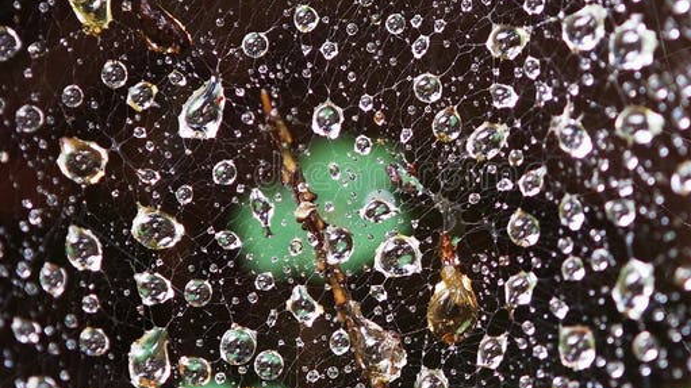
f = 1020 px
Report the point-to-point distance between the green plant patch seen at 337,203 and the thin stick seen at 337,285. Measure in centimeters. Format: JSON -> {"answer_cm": 0.6}
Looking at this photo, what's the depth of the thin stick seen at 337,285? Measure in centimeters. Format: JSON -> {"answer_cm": 7.0}
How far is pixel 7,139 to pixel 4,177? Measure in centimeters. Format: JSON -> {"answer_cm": 0.3}
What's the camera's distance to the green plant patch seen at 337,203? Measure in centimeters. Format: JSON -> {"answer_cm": 7.0}
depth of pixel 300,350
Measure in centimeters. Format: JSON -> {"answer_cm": 6.9}
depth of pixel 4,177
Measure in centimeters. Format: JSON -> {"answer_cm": 7.1}
